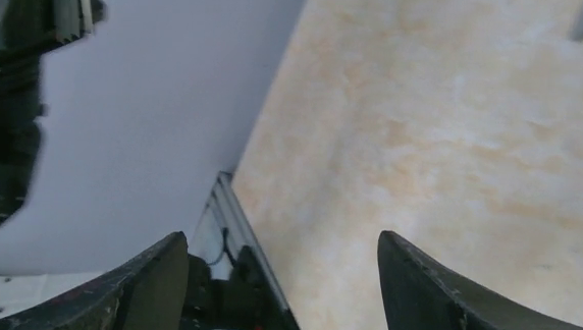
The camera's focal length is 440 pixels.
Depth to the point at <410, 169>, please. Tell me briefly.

Looking through the camera, the point at <410, 169> is about 15.9 in away.

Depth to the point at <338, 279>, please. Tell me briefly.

Looking through the camera, the point at <338, 279> is about 17.9 in away.

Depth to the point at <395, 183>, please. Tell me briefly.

Looking through the camera, the point at <395, 183> is about 16.3 in away.

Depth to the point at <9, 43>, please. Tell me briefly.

Looking through the camera, the point at <9, 43> is about 7.7 in away.

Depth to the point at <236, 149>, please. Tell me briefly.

Looking through the camera, the point at <236, 149> is about 31.8 in away.

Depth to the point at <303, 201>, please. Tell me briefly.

Looking through the camera, the point at <303, 201> is about 21.7 in away.

